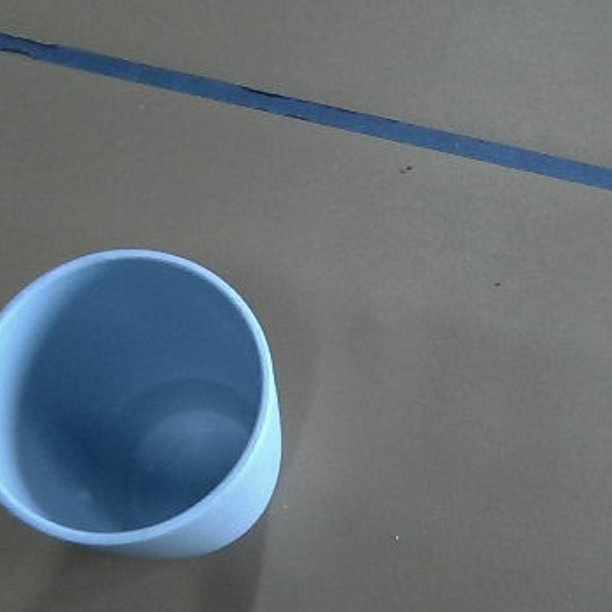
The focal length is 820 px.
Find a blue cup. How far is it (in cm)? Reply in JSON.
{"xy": [124, 414], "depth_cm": 30.0}
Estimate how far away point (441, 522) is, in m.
0.30
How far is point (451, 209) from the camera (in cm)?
34.3
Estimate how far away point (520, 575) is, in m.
0.30
